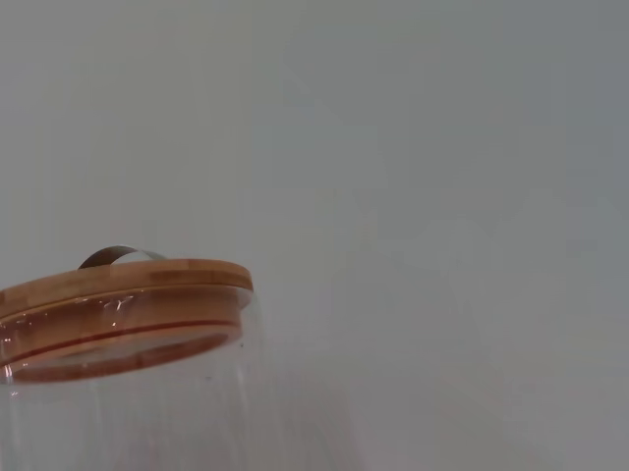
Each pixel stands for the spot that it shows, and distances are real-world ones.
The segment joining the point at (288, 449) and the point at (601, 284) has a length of 0.244 metres.
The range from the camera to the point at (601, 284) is 0.405 metres.
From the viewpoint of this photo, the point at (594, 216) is 0.416 metres away.
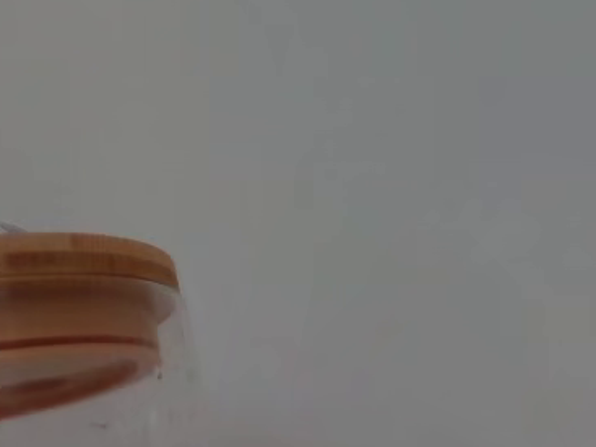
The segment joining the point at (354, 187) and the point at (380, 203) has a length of 0.015 metres.
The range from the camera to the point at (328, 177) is 0.461 metres.
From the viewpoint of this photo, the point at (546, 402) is 0.415 metres away.
